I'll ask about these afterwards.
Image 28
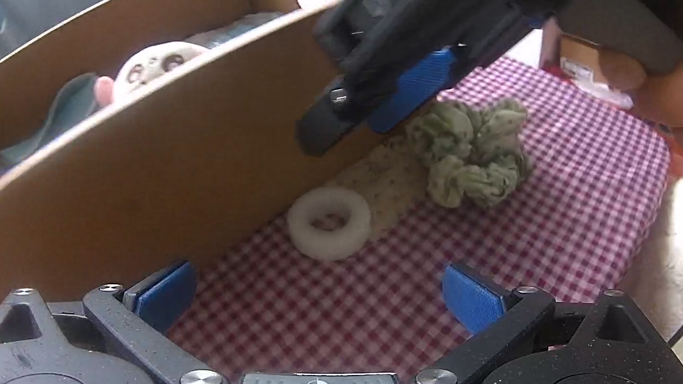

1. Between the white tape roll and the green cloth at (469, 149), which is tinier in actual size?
The white tape roll.
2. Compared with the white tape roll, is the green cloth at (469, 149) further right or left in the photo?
Right.
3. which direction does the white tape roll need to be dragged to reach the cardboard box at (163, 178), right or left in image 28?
Left.
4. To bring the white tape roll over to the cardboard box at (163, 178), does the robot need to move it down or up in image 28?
Up.
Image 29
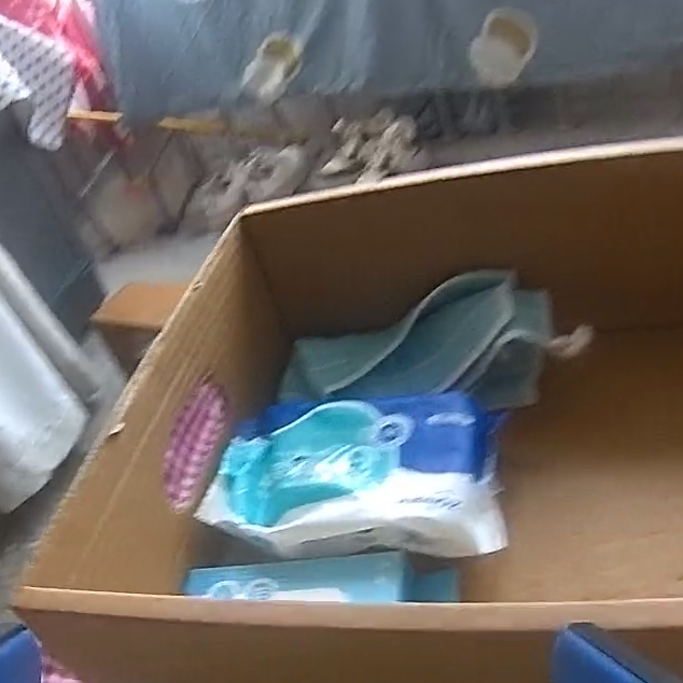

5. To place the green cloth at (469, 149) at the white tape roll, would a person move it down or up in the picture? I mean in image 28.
Down.
